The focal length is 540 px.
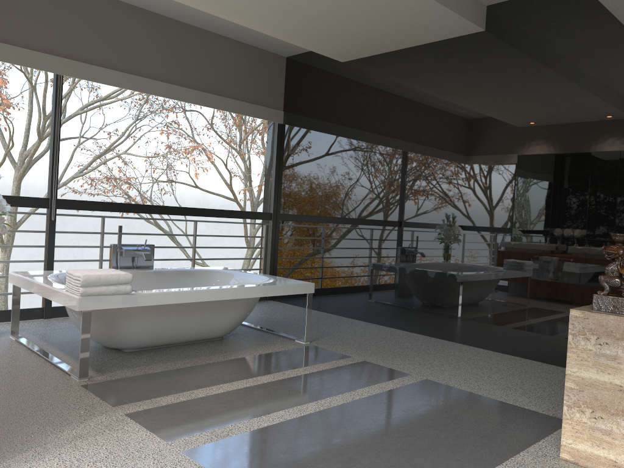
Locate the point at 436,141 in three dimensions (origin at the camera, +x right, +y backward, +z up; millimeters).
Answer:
(1166, -5080, 823)

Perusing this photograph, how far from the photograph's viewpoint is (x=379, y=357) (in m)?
4.18

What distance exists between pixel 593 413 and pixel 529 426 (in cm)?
56

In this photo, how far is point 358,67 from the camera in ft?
19.0

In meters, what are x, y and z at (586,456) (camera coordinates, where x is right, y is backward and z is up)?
(1.23, -2.41, -1.02)

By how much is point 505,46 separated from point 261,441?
3.81m

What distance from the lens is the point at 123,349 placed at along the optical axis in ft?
12.8

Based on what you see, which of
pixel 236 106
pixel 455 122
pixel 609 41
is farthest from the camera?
pixel 236 106

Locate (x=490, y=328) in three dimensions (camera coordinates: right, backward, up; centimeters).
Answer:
(153, -463, -86)

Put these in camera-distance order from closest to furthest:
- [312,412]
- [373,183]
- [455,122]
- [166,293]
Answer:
[312,412]
[166,293]
[455,122]
[373,183]

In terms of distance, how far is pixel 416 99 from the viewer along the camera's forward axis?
17.2 feet

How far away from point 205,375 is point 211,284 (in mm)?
1627

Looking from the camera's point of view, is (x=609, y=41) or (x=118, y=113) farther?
(x=118, y=113)

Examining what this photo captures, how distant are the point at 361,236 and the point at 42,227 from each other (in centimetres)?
354

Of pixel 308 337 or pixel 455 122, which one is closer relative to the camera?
pixel 308 337

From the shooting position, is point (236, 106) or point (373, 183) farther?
point (236, 106)

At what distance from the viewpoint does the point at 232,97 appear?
6.10m

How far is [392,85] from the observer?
17.9ft

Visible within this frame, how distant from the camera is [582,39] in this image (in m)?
4.18

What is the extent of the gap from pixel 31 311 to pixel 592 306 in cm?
441

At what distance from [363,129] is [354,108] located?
0.27m

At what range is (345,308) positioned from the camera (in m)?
5.82

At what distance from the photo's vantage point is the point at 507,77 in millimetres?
4593
